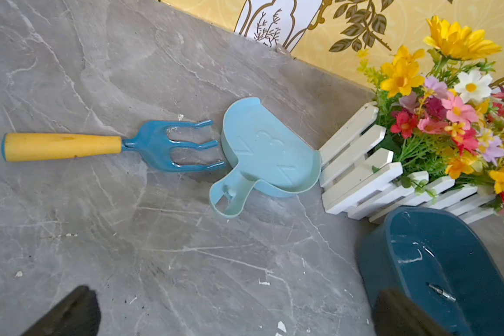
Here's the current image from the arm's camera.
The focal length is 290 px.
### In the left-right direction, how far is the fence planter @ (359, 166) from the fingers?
Right by 14.9 cm

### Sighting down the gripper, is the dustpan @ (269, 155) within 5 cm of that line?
No

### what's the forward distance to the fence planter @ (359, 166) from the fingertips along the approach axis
23.0 cm

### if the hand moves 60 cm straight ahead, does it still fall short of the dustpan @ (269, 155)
No

